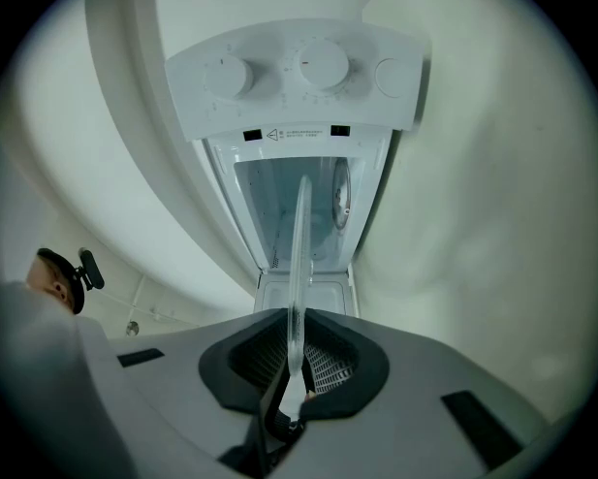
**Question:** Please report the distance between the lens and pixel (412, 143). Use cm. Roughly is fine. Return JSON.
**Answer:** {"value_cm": 12}

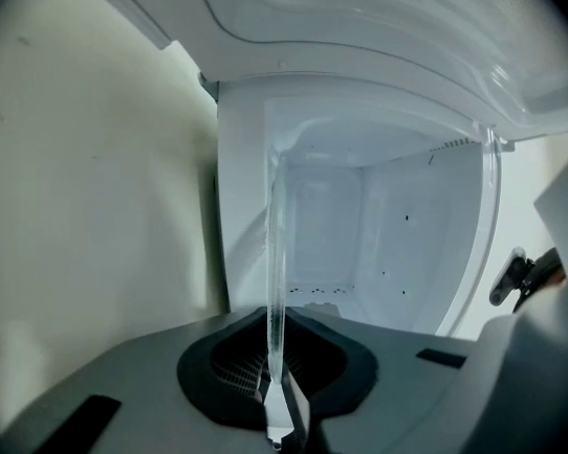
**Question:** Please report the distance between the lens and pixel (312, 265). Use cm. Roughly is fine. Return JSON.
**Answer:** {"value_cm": 36}

